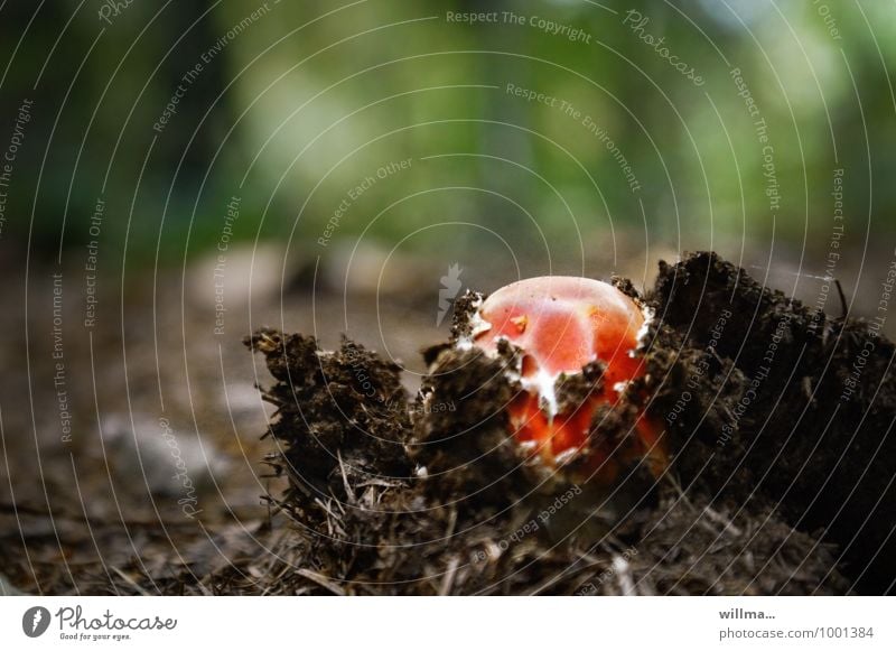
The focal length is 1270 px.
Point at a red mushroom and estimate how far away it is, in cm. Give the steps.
Location: (568, 347)
Endpoints: (530, 278), (617, 471)
Size in the image = sqrt((617 - 530)**2 + (471 - 278)**2) = 212 px
Actual size ~ 5.0 cm
Depth = focal length * actual size / size in the image = 1270 * 5.0 / 212 = 30.0 cm
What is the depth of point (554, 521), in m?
0.295
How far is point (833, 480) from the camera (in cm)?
31.1
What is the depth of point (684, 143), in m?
0.421
